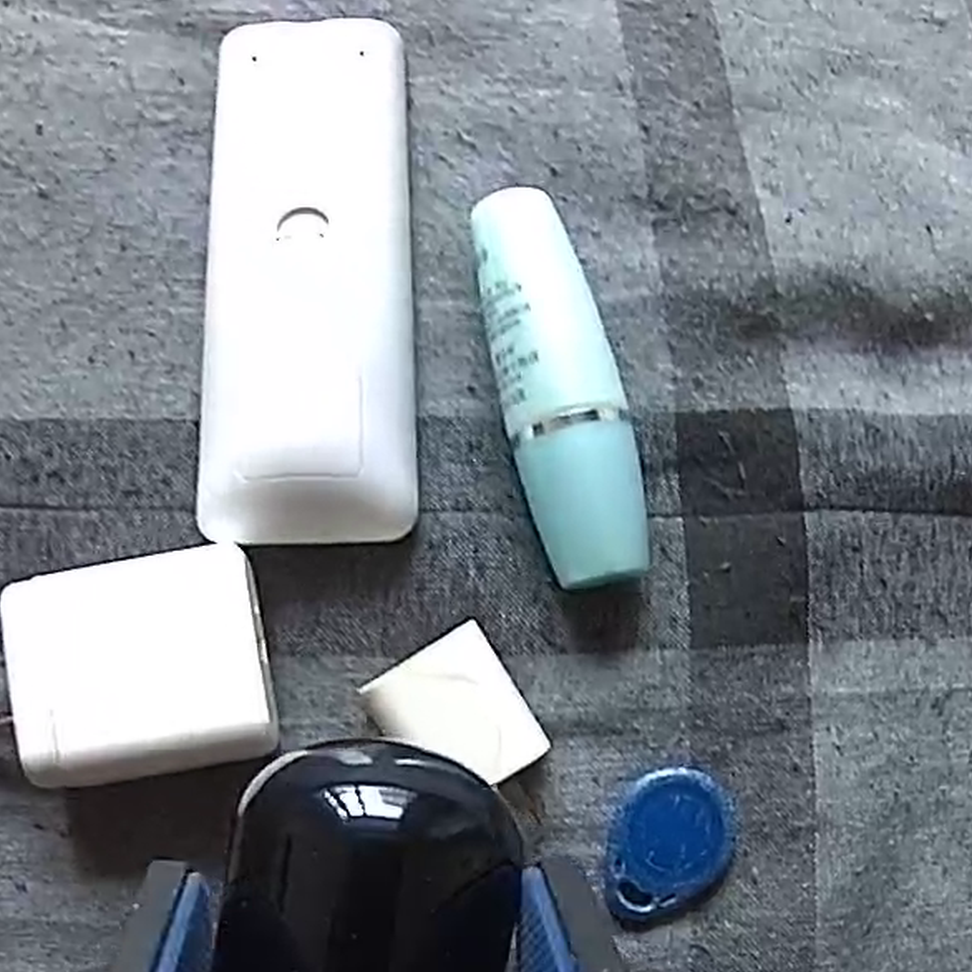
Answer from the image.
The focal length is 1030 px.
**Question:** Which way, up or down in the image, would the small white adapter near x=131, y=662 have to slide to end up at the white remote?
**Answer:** up

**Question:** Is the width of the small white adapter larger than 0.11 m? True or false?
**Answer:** false

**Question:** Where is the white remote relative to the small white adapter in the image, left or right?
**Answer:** right

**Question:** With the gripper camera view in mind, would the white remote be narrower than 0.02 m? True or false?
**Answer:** false

